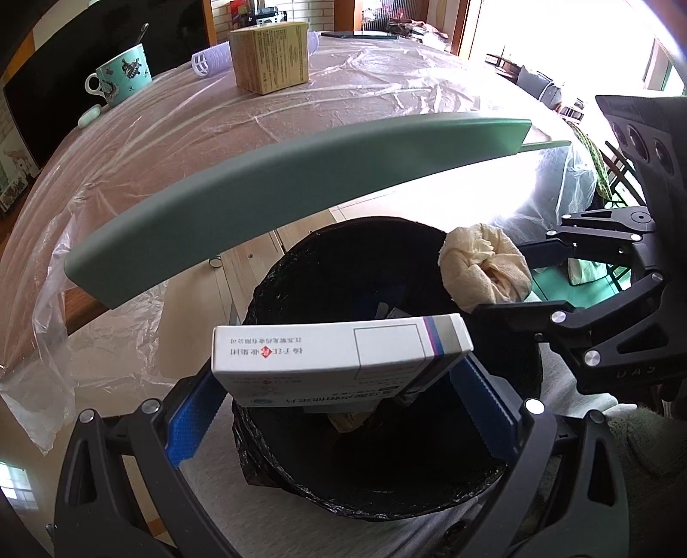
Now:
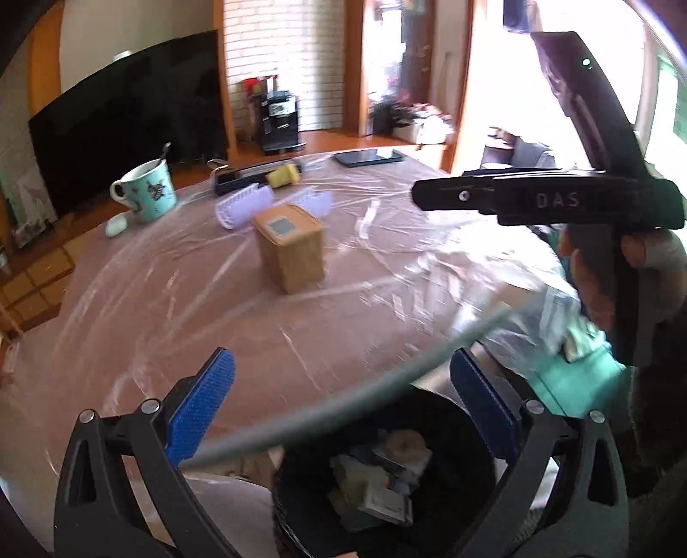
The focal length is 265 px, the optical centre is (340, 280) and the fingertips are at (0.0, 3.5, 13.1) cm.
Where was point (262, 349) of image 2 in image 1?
[224, 131]
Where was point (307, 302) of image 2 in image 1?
[286, 96]
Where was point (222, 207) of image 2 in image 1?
[198, 55]
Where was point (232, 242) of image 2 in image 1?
[207, 82]
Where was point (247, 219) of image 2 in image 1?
[225, 64]
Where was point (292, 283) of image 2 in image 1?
[270, 85]
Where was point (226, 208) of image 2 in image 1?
[203, 55]
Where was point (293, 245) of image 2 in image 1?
[270, 34]
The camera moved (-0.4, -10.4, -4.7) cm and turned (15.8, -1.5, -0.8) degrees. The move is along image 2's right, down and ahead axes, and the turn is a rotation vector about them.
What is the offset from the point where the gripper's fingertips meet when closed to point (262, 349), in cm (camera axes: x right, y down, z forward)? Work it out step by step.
In image 1: (224, 131)
Lens distortion: too large to triangulate
Depth ~ 19.5 cm
Right of the camera ~ -6.1 cm
Down from the camera ~ 5.4 cm
From the fingertips = (right, down, depth) - fingertips = (-6.1, 5.4, 19.5) - (0.0, 3.5, 13.1) = (-6.1, 1.9, 6.4) cm
Between the fingers? no
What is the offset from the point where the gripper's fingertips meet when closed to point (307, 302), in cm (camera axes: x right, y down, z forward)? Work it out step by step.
In image 1: (286, 96)
Lens distortion: too large to triangulate
Depth ~ 23.1 cm
Right of the camera = (x - centre x) * depth / focal length = (307 - 340) * 23.1 / 265 = -2.9 cm
Down from the camera = (y - centre y) * depth / focal length = (302 - 280) * 23.1 / 265 = 1.9 cm
From the fingertips = (right, down, depth) - fingertips = (-2.9, 1.9, 23.1) - (0.0, 3.5, 13.1) = (-2.9, -1.6, 10.0) cm
Between the fingers? no
